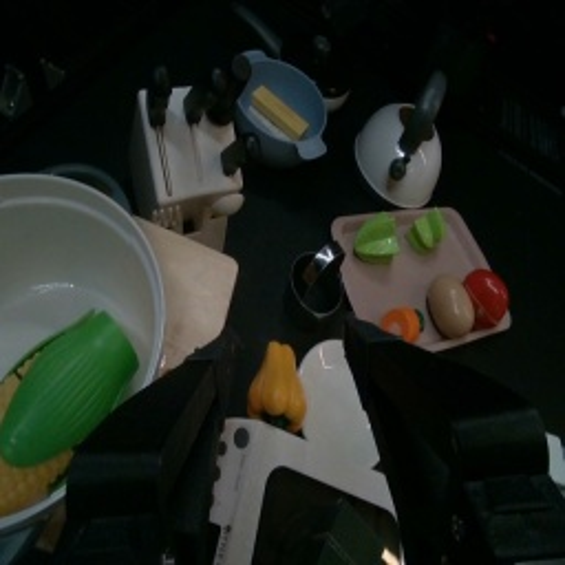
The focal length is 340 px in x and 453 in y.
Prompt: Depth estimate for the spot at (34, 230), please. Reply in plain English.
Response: Somewhere near 0.254 m.

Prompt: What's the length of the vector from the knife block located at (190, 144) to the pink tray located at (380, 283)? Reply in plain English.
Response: They're about 0.249 m apart.

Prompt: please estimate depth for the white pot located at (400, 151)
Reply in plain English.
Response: 0.438 m, roughly.

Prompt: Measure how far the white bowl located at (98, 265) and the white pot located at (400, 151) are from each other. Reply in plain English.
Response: Best guess: 0.364 m.

